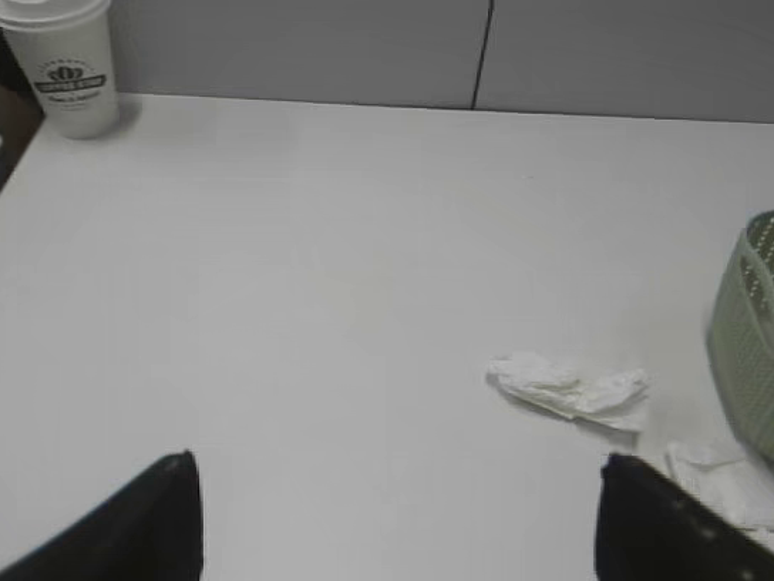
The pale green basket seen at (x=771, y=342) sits 15.8 inches from the camera.
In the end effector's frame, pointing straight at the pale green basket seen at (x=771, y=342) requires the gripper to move down.
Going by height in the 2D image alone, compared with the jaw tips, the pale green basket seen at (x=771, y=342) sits higher.
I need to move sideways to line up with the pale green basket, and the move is 8.5 inches right.
